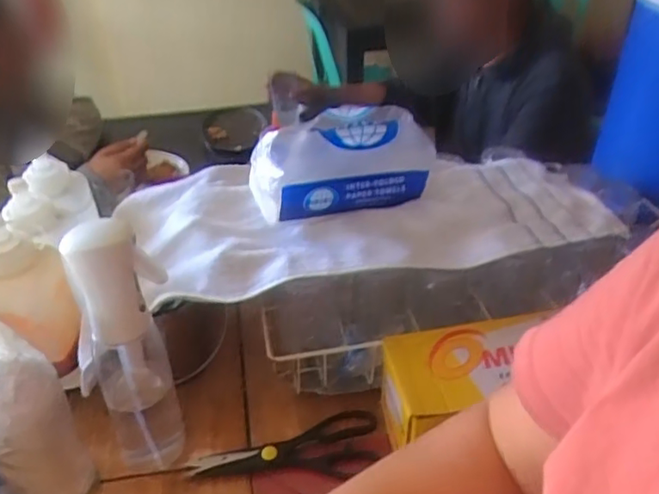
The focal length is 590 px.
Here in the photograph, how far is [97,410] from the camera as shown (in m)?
0.666

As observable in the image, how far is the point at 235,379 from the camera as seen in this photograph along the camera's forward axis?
2.397ft

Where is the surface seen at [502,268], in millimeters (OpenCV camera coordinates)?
(189, 23, 647)

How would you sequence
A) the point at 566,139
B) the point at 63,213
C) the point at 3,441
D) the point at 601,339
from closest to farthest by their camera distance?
the point at 601,339, the point at 3,441, the point at 63,213, the point at 566,139

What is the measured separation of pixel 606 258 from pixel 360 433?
1.105ft

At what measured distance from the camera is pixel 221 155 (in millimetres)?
1392

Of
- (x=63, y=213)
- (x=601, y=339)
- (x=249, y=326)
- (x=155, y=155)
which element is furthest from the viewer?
(x=155, y=155)

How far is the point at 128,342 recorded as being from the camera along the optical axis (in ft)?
1.761

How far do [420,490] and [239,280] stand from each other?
31.0cm

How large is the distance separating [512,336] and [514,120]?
722 mm

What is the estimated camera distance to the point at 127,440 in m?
0.602

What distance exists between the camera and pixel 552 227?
66.2 cm

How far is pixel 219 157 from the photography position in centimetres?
139.9

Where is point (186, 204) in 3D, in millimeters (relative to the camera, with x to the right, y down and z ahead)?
(-175, -52, 727)

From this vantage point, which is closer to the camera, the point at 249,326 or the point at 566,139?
the point at 249,326

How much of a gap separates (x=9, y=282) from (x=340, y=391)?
0.371 metres

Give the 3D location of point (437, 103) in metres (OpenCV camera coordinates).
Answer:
(0.285, -0.378, 1.567)

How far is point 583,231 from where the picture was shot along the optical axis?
2.165ft

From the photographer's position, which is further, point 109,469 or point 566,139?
point 566,139

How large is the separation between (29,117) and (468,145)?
3.445 ft

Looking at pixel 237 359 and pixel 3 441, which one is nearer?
pixel 3 441

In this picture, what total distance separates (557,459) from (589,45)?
1.215 meters

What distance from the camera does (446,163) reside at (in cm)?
80.1
